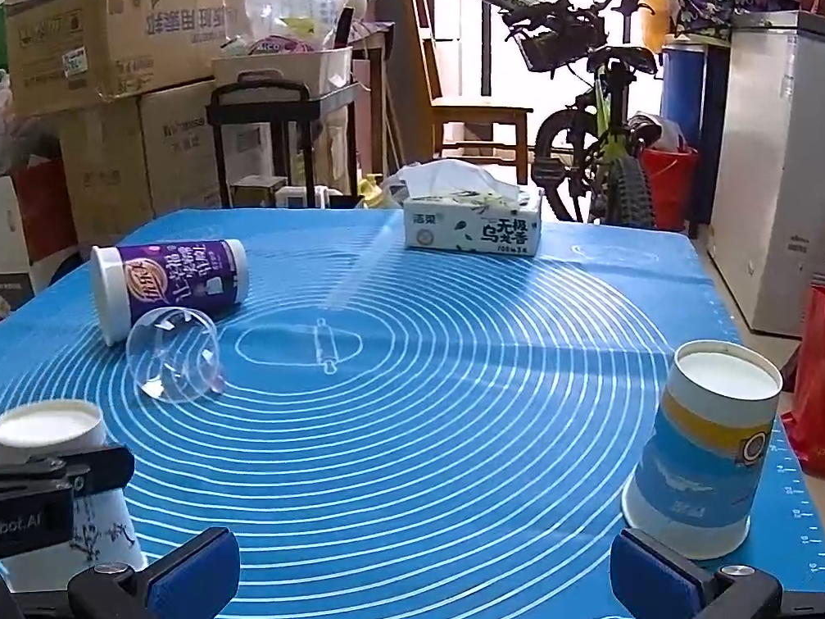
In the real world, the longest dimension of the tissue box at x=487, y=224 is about 134 millimeters.
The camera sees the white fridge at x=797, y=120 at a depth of 1092 millimeters.
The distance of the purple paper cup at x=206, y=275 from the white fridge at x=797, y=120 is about 1285 millimeters.
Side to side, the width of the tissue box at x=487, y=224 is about 59 millimeters.
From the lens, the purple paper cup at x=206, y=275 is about 461 millimeters away.
